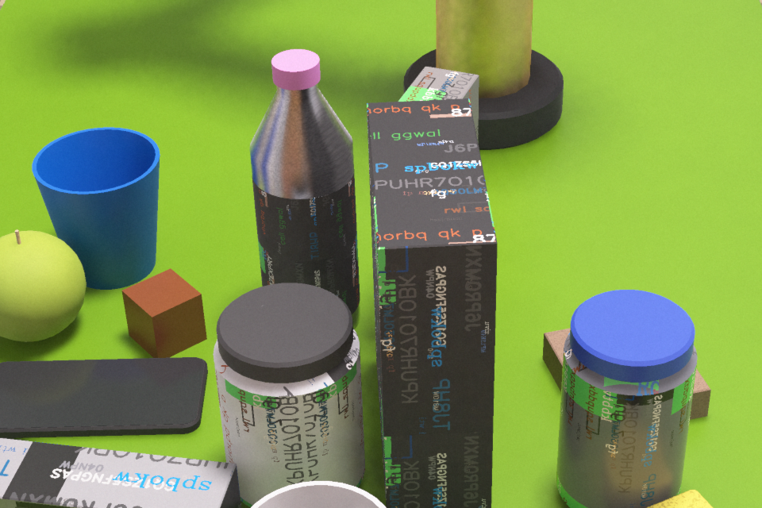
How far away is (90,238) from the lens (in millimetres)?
1028

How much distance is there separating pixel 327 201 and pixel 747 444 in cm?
30.6

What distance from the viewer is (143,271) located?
1.07 metres

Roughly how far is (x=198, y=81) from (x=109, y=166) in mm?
255

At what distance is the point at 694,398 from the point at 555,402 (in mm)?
89

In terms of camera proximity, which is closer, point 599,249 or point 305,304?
point 305,304

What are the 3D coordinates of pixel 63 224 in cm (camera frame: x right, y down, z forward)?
(-22.4, -2.1, 102.7)

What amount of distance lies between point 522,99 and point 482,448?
44.5 centimetres

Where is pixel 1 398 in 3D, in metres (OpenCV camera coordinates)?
(-0.248, 0.094, 0.955)

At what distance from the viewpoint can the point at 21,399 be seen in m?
0.95

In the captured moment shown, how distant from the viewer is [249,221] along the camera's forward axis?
3.707 feet

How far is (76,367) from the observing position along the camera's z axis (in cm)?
97.8

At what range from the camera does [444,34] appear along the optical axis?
3.916ft

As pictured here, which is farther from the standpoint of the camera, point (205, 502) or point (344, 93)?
point (344, 93)

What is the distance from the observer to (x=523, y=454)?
2.984ft

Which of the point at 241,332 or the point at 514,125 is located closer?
the point at 241,332

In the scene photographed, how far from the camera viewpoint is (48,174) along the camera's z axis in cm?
105.3
